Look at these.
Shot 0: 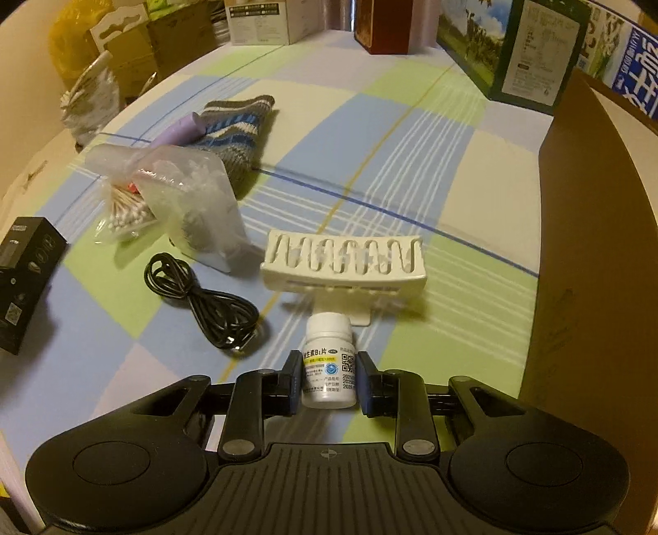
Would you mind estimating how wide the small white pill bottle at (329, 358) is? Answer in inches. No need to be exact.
I'd say 1 in.
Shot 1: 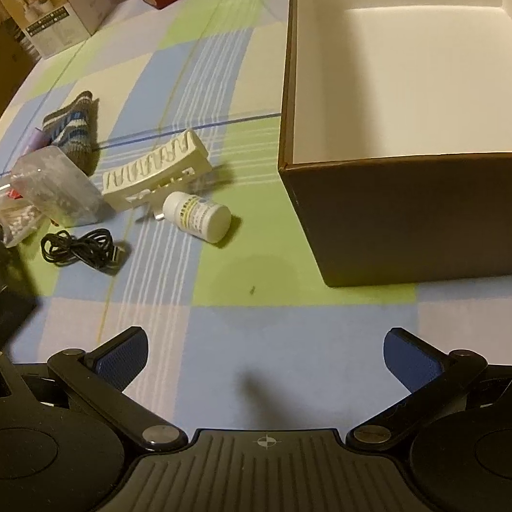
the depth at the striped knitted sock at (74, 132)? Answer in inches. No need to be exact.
That's 14 in.
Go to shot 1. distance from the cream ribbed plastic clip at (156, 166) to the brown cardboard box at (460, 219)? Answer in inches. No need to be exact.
About 8 in apart.
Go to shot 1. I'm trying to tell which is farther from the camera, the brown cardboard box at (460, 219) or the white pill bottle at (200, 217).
The white pill bottle sits farther back.
